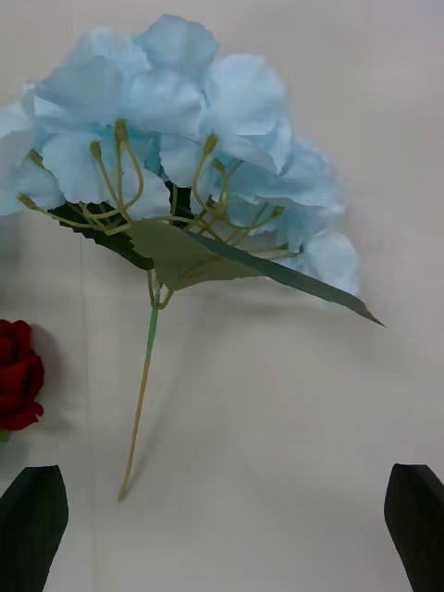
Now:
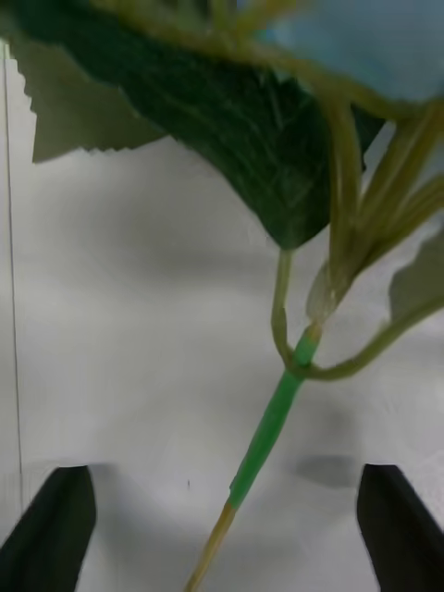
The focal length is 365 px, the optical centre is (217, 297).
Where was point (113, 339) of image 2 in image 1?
[121, 302]
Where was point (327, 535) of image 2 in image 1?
[213, 393]
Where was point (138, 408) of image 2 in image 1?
[131, 332]
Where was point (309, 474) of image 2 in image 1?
[203, 363]
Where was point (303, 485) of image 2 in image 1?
[201, 368]
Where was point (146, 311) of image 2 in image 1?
[133, 290]
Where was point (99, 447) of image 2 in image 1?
[116, 349]
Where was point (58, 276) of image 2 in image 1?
[100, 276]
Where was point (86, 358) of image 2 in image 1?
[111, 310]
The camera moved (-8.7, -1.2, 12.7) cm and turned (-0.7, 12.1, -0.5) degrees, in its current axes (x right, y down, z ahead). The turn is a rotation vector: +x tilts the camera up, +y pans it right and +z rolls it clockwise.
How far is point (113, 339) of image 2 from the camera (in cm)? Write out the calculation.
Match in image 1: (121, 302)
Lens distortion: small
Without the rotation = (121, 302) rotated by (0.7, -12.1, 0.5) degrees = (32, 296)
Disparity in x = 32 − 113 = -81 px
Pixels from centre = 32 − 217 = -185 px
Depth = (focal length × move right − pixels from centre × move ahead) / disparity = (365 × (-8.7) − (-185) × 12.7) / (-81) = (-3175.5 − (-2349.5)) / (-81) = -826 / (-81) = 10.2 cm
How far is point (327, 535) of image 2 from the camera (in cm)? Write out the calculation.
Match in image 1: (213, 393)
Lens distortion: small
Without the rotation = (213, 393) rotated by (0.7, -12.1, 0.5) degrees = (134, 390)
Disparity in x = 134 − 327 = -193 px
Pixels from centre = 134 − 217 = -83 px
Depth = (focal length × move right − pixels from centre × move ahead) / disparity = (365 × (-8.7) − (-83) × 12.7) / (-193) = (-3175.5 − (-1054.1)) / (-193) = -2121.4 / (-193) = 11.0 cm
